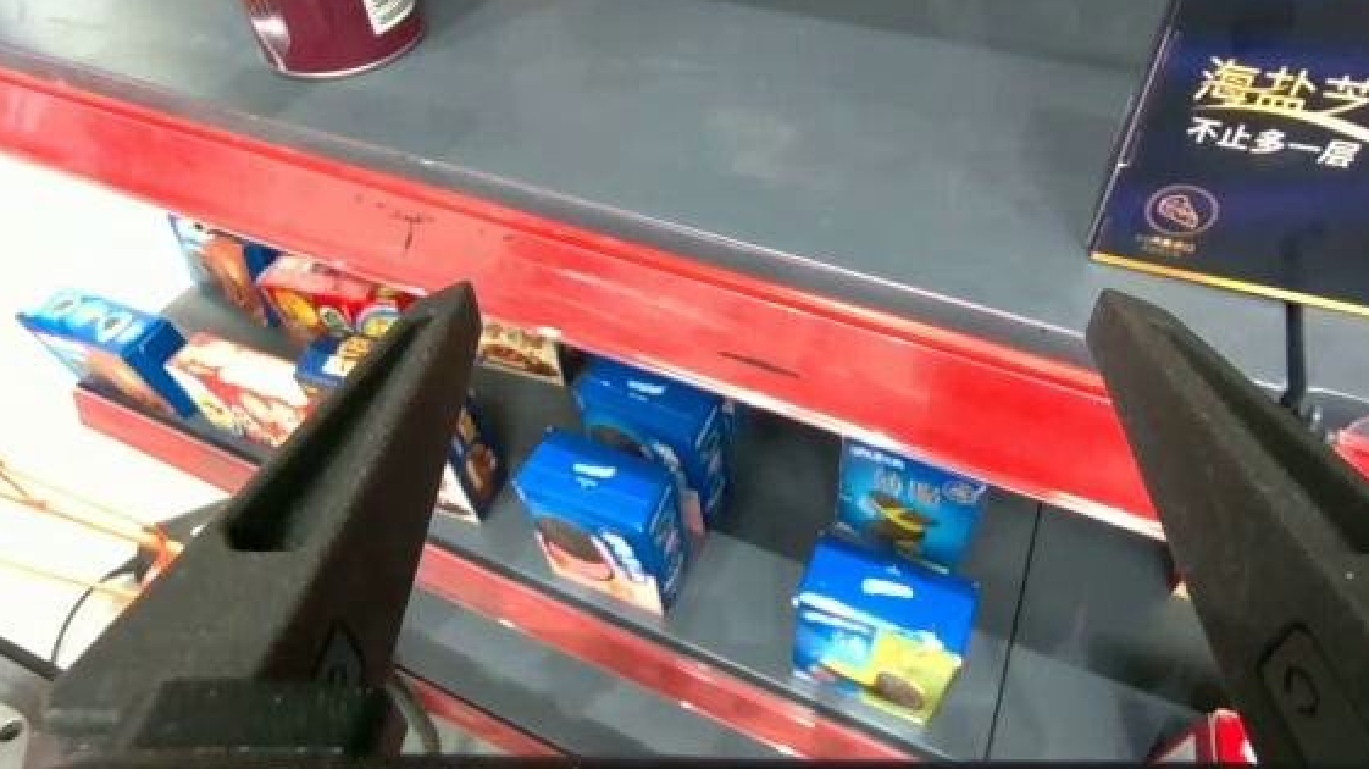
the cracker box at pixel x=887, y=613 physical width: 3.9 inches
depth reading for the cracker box at pixel x=887, y=613: 18.1 inches
